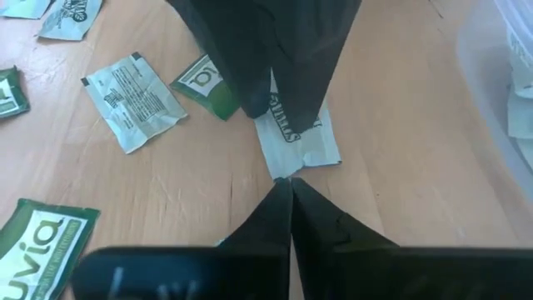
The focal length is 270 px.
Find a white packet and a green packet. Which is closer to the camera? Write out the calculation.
White packet: at (139, 107), depth ≈ 13.8 cm
Green packet: at (45, 232), depth ≈ 11.0 cm
Depths: 11.0 < 13.8
Answer: green packet
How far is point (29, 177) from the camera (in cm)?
12.4
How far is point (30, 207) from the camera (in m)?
0.12
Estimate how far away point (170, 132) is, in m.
0.13
